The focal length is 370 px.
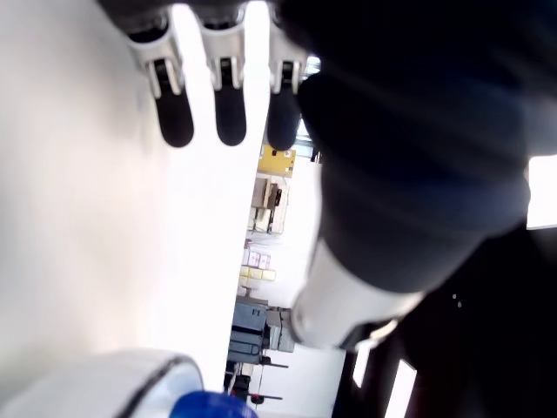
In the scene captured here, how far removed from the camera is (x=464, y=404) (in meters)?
2.057

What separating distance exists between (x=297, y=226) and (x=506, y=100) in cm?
406.2

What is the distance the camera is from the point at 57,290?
0.098 m

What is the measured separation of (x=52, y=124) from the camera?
0.085 metres

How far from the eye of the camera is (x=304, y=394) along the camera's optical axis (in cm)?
397.4

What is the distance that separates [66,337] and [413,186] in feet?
0.392

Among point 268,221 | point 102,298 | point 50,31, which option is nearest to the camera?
point 50,31

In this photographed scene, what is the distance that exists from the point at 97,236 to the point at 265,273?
411.9 centimetres

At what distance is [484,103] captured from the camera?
0.225ft

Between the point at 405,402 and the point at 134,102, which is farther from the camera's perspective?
the point at 405,402

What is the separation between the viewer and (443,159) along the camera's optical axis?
80 millimetres

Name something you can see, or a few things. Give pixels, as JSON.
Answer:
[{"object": "blue cap", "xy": [209, 406]}]

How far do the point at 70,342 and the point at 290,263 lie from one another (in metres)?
4.062

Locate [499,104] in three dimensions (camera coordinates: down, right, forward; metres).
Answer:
(-0.025, 0.051, 0.068)

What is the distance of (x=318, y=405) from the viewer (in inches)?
155.27

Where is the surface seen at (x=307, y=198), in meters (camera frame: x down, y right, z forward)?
(-0.142, 0.349, 4.110)

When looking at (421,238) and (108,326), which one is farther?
(108,326)

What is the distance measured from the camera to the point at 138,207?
0.533 ft
